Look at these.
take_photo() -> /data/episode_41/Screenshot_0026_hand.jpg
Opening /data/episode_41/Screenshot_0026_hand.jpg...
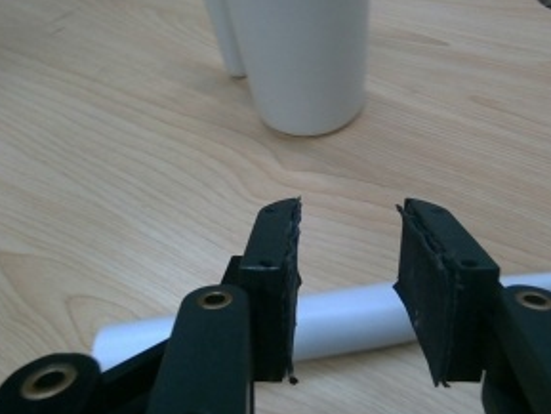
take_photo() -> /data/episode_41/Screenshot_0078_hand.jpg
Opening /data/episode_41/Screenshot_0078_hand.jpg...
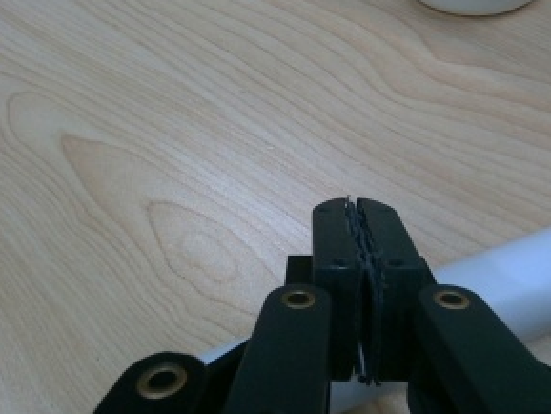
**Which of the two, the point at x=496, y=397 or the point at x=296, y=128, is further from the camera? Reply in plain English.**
Looks like the point at x=296, y=128.

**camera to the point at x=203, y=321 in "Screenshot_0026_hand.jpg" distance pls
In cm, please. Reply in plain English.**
6.6 cm or so.

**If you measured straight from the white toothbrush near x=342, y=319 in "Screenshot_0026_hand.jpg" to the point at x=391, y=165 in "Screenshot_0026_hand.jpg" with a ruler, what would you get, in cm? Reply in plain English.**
Around 10.4 cm, point to point.

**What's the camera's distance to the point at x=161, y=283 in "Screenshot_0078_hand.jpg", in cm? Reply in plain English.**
I'd estimate 14.0 cm.

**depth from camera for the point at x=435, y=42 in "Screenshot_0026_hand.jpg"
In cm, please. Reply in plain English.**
The depth is 29.4 cm.

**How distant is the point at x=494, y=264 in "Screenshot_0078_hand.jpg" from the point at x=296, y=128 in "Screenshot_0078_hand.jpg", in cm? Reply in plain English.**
approx 9.2 cm

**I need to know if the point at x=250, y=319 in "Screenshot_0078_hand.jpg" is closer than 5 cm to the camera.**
no

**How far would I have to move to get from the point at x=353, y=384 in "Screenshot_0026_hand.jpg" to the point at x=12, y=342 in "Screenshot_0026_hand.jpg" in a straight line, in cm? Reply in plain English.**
Estimated: 15.3 cm.

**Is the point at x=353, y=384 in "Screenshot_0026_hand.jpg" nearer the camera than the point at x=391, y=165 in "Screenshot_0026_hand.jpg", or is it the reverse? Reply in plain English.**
Going with the point at x=353, y=384 in "Screenshot_0026_hand.jpg".

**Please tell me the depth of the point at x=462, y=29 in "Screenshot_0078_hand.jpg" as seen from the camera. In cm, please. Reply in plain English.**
16.8 cm, roughly.

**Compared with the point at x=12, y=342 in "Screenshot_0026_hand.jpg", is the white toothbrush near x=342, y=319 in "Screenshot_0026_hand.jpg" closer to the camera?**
yes

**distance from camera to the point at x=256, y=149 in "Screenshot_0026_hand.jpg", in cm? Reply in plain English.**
I'd say 25.2 cm.

